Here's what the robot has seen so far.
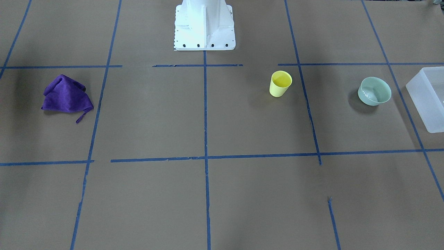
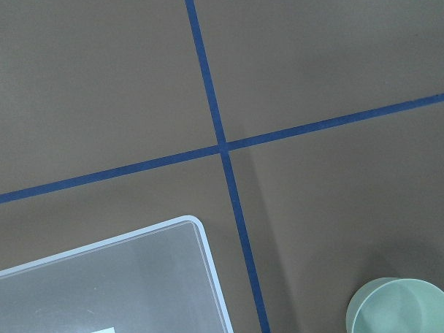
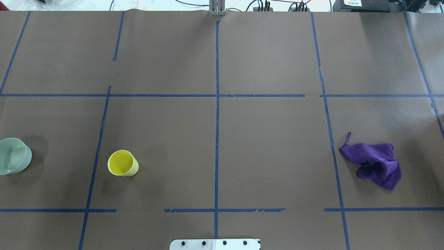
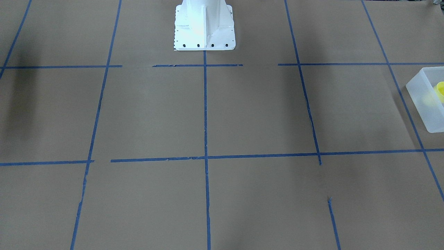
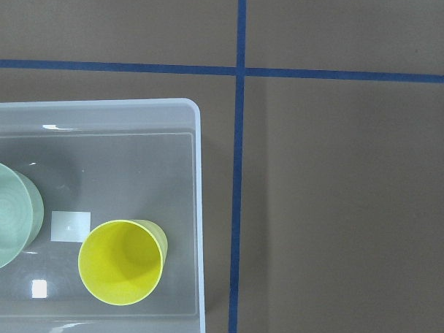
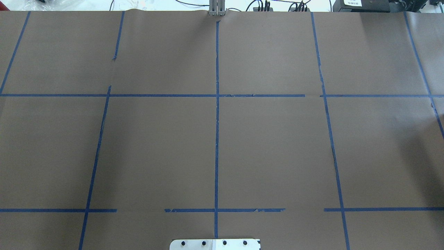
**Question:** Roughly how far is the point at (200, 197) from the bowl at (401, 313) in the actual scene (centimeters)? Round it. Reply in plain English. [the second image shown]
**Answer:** Roughly 27 cm.

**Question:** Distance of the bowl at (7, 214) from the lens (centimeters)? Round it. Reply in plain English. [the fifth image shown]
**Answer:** Roughly 39 cm from the viewpoint.

